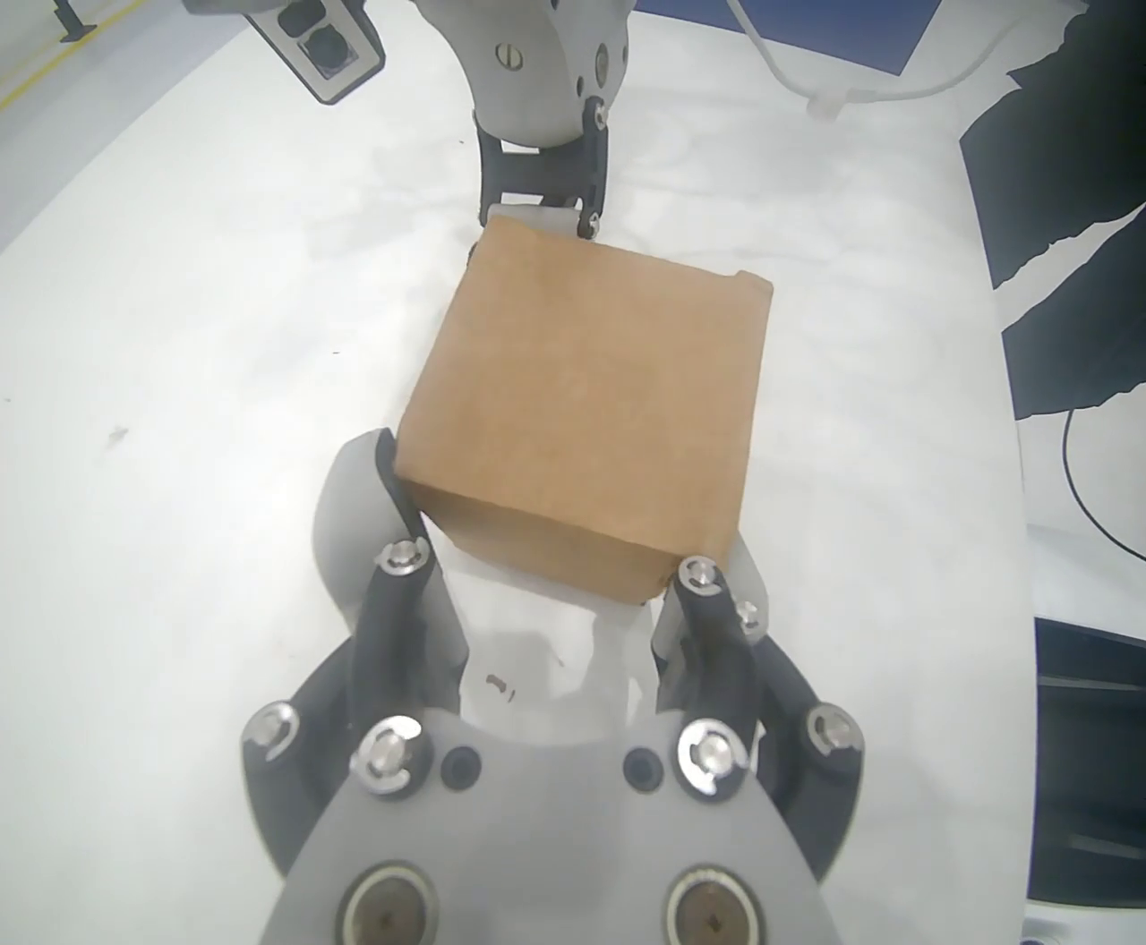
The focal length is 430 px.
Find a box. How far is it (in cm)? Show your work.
Position in the image: (575, 434)
Endpoints: (421, 376), (747, 451)
Size in pixels = sqrt((747 - 421)**2 + (451 - 376)**2) = 335 px
Physical size ~ 7.9 cm
Depth = focal length * physical size / size in pixels = 430 * 7.9 / 335 = 10.1 cm
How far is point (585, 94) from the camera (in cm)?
13.0
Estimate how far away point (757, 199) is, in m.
0.25
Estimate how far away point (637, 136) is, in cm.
27.0
